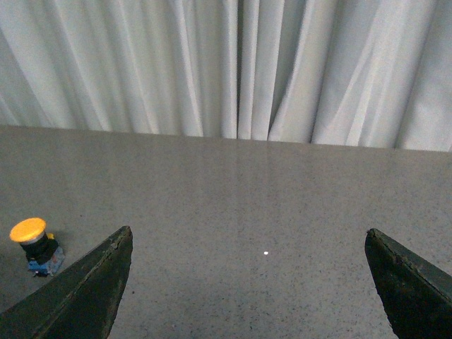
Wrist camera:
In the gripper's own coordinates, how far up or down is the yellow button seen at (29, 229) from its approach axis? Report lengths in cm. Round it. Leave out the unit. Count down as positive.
15
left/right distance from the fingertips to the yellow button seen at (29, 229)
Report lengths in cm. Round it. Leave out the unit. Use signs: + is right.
-24
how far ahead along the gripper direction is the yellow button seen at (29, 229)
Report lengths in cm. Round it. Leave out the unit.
17
